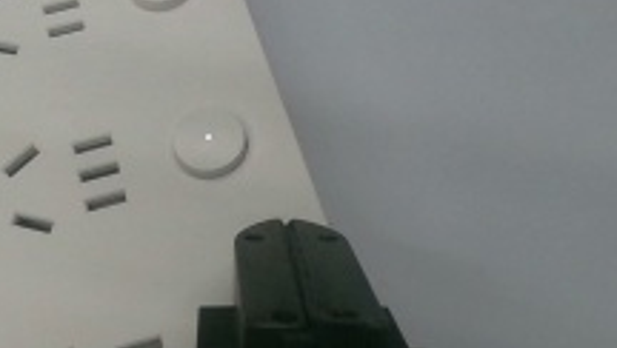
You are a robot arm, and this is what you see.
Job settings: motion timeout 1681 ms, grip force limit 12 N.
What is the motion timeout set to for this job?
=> 1681 ms
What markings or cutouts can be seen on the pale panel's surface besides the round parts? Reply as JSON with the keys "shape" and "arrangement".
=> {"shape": "short narrow slots", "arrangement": "small groups, some parallel and some angled"}
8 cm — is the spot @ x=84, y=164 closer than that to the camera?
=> no
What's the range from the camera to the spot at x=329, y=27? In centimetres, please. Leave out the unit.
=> 17.6
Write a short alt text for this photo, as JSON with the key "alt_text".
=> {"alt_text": "Dark gripper jaws in front of a pale panel, with a plain grey surface to the right"}
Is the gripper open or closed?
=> Closed
